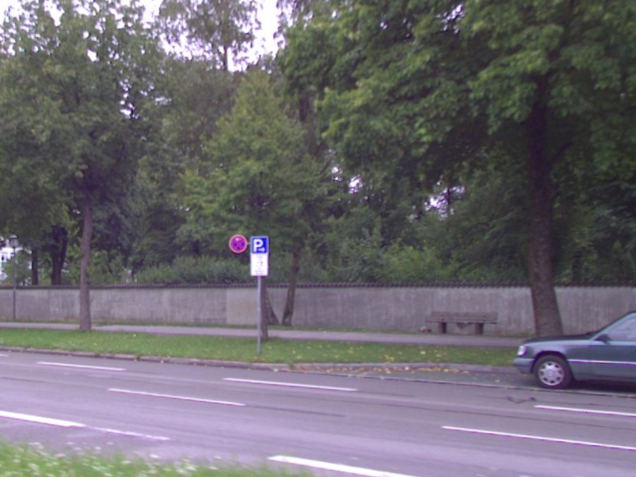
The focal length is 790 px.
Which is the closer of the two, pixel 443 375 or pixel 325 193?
pixel 443 375

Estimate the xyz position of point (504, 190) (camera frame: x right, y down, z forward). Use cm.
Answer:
(802, -203, 3697)

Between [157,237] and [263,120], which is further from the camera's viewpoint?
[157,237]

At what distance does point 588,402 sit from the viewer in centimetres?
1336

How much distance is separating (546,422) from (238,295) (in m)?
27.2

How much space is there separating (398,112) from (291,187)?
695 centimetres

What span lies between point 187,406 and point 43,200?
21102mm

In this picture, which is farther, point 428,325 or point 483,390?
point 428,325

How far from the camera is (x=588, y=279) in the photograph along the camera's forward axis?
3164 cm

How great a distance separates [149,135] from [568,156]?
41.0ft

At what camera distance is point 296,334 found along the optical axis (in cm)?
2830

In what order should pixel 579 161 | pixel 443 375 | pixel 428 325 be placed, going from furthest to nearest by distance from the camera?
pixel 428 325 > pixel 579 161 > pixel 443 375

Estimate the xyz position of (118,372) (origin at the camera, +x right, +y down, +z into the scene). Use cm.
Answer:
(-437, 285, 1683)

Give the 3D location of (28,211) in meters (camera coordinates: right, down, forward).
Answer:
(-10.98, -1.01, 28.76)

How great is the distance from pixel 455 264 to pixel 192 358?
52.3ft

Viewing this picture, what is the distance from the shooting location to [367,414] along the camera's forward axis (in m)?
10.7

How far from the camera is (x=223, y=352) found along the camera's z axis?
20.7 m

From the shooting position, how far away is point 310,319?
114 ft

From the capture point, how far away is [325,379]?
16.2 metres

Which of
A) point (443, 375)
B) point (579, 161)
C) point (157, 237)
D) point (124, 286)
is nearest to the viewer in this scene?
point (443, 375)

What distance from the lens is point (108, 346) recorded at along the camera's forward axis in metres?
22.9

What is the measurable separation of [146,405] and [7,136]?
54.7ft

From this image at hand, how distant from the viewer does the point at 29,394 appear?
38.7 feet
